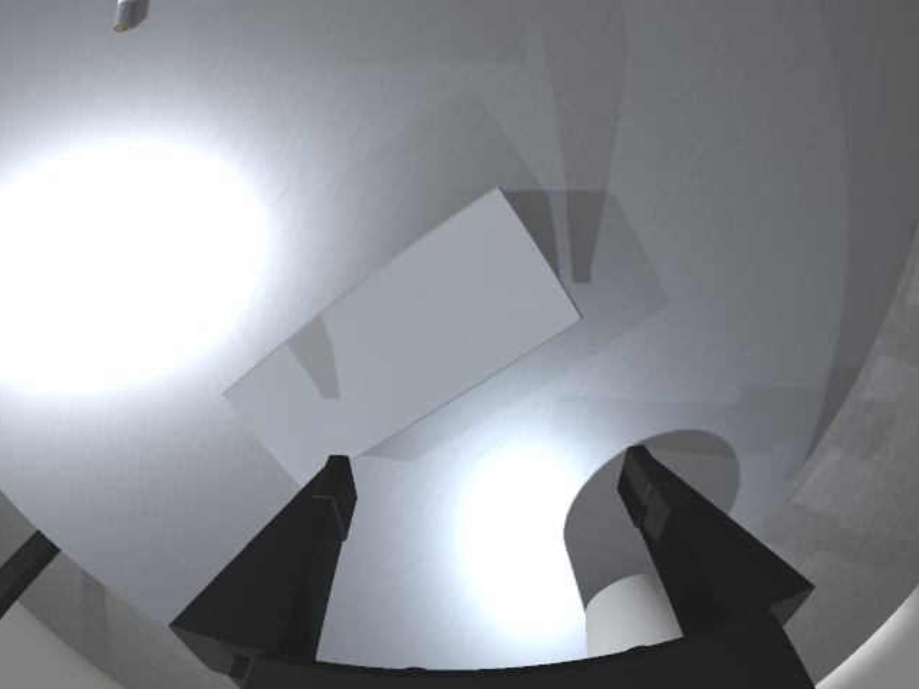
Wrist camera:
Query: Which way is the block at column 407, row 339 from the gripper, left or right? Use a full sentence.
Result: To center on the block at column 407, row 339, the arm must translate left.
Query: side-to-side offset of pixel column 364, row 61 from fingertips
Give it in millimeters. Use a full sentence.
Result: In the left-right direction, pixel column 364, row 61 is displaced from the claw by 46 millimeters to the left.
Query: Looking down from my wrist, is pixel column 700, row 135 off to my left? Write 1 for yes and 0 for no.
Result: 0
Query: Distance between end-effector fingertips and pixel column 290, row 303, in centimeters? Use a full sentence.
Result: Measured at the fingertips, my distance to pixel column 290, row 303 is 10.7 centimeters.
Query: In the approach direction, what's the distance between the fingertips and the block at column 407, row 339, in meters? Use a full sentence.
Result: The along-axis distance from the fingertips to the block at column 407, row 339 works out to 0.024 meters.
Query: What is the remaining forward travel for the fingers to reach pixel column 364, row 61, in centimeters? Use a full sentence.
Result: Ignoring sideways offset, pixel column 364, row 61 is ahead of the fingertips along the tool axis by 6.4 centimeters.
